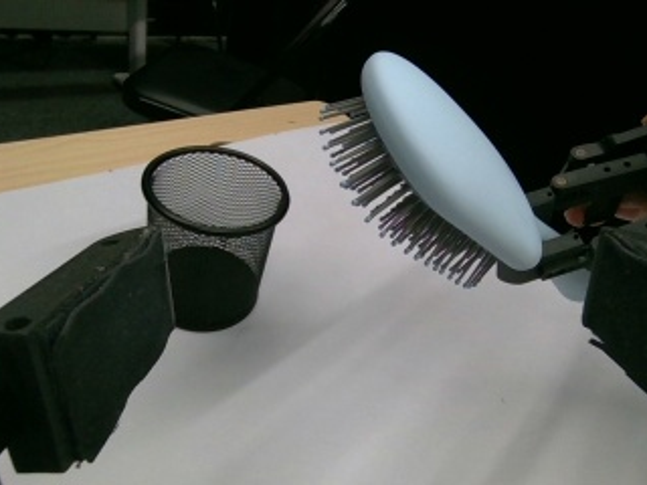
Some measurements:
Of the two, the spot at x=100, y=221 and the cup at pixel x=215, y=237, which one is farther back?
the spot at x=100, y=221
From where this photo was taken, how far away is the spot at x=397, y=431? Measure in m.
approx. 0.29 metres
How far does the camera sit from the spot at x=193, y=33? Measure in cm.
approx. 223 centimetres
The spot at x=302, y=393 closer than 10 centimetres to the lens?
no
